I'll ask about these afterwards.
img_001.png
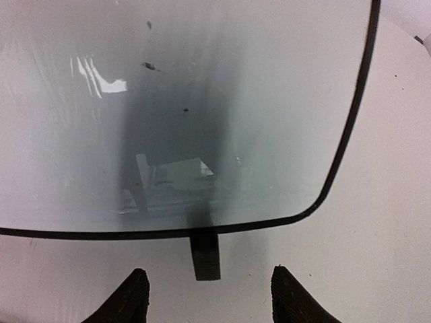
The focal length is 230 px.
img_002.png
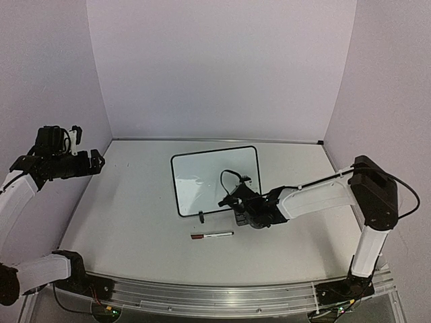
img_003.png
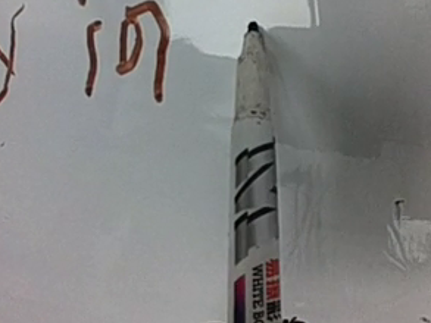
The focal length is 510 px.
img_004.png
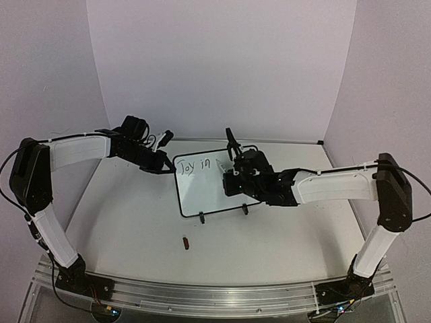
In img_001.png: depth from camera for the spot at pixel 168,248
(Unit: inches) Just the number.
5.2

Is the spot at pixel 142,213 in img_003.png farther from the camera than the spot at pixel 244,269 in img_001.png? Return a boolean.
True

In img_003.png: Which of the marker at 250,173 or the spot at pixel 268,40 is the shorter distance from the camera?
marker at 250,173

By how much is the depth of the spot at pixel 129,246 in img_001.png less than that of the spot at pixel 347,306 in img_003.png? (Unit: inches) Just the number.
1.4

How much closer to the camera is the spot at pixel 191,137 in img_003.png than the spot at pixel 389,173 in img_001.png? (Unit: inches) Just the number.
1.2

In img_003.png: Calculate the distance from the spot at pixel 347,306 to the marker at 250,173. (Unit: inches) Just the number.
3.3

